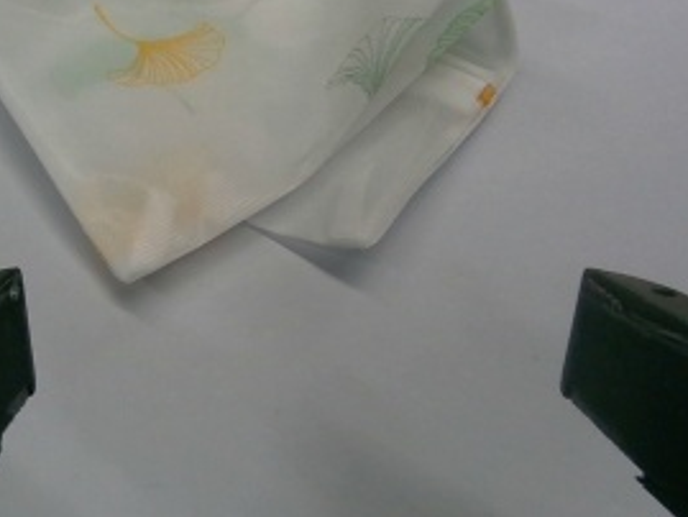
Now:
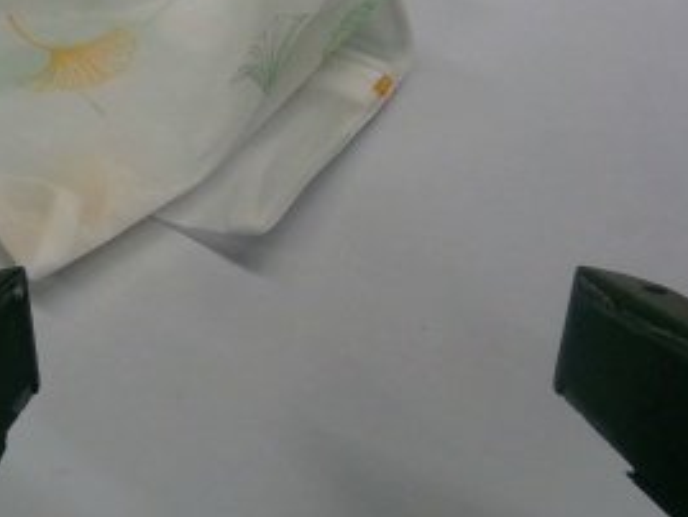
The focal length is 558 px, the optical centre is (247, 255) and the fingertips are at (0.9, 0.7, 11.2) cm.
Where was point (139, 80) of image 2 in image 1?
[229, 78]
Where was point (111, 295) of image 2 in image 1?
[204, 303]
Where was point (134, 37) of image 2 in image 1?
[222, 33]
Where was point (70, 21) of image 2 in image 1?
[157, 14]
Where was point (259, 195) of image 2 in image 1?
[361, 206]
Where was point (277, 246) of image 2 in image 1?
[379, 261]
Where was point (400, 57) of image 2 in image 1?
[503, 66]
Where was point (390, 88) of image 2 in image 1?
[493, 98]
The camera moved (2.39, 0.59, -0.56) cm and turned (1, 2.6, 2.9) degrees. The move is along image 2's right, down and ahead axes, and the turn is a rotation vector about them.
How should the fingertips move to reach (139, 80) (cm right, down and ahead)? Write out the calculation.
Same point in image 1: (229, 78)
Lens distortion: small
With the camera's turn undone = (229, 78) rotated by (-1, -2.6, -2.9) degrees = (195, 90)
Disparity in x = 195 − 139 = 56 px
Pixels from centre = 195 − 247 = -52 px
Depth = (focal length × move right − pixels from centre × move ahead) ÷ disparity = (558 × 2.39 − (-52) × (-0.56)) ÷ 56 = (1333.62 − 29.12) ÷ 56 = 1304.5 ÷ 56 = 23.3 cm
Right of the camera = (x − centre x) × depth ÷ focal length = (139 − 247) × 23.3 ÷ 558 = -4.5 cm
Down from the camera = (y − centre y) × depth ÷ focal length = (80 − 255) × 23.3 ÷ 558 = -7.3 cm
From the fingertips = (right, down, depth) − fingertips = (-4.5, -7.3, 23.3) − (0.9, 0.7, 11.2) = (-5.4, -8.0, 12.1) cm
If I closed now, would that point be between the fingertips? no
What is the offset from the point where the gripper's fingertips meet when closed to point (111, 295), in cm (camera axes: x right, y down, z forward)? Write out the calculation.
Same point in image 1: (204, 303)
Lens distortion: small
With the camera's turn undone = (204, 303) rotated by (-1, -2.6, -2.9) degrees = (181, 316)
Disparity in x = 181 − 111 = 70 px
Pixels from centre = 181 − 247 = -66 px
Depth = (focal length × move right − pixels from centre × move ahead) ÷ disparity = (558 × 2.39 − (-66) × (-0.56)) ÷ 70 = (1333.62 − 36.96) ÷ 70 = 1296.66 ÷ 70 = 18.5 cm
Right of the camera = (x − centre x) × depth ÷ focal length = (111 − 247) × 18.5 ÷ 558 = -4.5 cm
Down from the camera = (y − centre y) × depth ÷ focal length = (295 − 255) × 18.5 ÷ 558 = 1.3 cm
From the fingertips = (right, down, depth) − fingertips = (-4.5, 1.3, 18.5) − (0.9, 0.7, 11.2) = (-5.4, 0.6, 7.3) cm
If I closed now, would that point be between the fingertips? no
